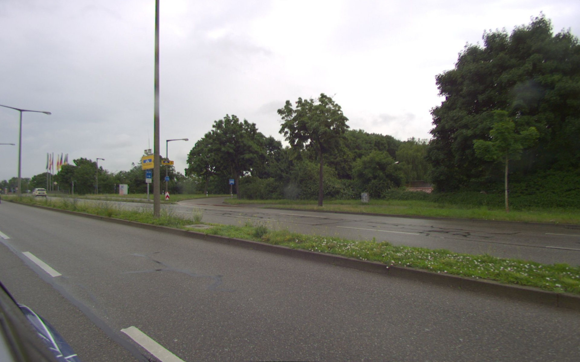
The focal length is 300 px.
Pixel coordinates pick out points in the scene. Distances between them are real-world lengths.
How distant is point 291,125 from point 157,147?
1238 centimetres

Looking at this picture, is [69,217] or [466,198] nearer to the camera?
[69,217]

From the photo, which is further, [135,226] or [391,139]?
[391,139]

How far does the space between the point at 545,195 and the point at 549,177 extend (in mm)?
1216

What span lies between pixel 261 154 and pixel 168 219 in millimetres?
30779

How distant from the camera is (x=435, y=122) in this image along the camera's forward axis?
24.7 m

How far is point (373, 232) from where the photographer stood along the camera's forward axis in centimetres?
980

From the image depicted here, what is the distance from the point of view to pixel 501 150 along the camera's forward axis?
15275 millimetres

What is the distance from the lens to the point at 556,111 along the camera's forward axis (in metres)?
18.5

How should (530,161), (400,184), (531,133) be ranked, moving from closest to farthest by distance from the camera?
(531,133), (530,161), (400,184)

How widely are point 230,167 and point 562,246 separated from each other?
3735 centimetres

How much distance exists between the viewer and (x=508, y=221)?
13.5m

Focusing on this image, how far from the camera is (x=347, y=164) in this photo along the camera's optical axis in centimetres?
4636

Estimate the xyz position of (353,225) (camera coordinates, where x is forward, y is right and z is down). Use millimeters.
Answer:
(11905, 2702, 1735)

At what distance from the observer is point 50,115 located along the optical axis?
37.1 metres

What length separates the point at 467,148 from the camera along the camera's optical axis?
20577 mm

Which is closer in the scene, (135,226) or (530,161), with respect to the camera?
(135,226)

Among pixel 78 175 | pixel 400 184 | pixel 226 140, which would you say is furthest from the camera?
pixel 78 175

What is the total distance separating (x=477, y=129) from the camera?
1872cm

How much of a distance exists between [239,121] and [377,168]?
2062 cm

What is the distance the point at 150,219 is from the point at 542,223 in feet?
52.6

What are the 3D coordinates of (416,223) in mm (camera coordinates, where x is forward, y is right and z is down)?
(13108, 5688, 1843)

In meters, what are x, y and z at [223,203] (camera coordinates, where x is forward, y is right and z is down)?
(40.90, -8.47, 3.13)
